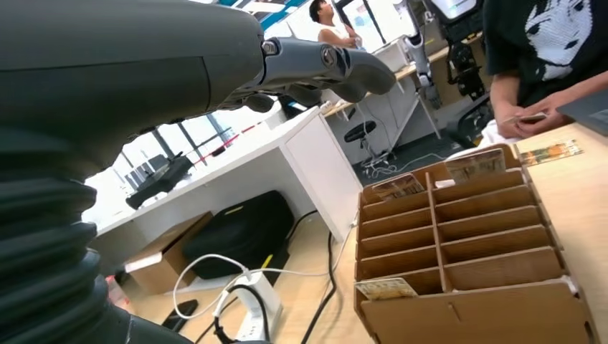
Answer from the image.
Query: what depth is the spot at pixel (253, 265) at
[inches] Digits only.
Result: 28.5
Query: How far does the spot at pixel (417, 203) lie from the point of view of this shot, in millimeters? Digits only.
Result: 404
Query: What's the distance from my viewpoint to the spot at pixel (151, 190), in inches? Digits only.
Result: 33.1
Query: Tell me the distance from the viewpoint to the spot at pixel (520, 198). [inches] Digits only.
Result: 12.8
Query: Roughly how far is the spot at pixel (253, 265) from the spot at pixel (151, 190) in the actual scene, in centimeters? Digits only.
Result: 36.1
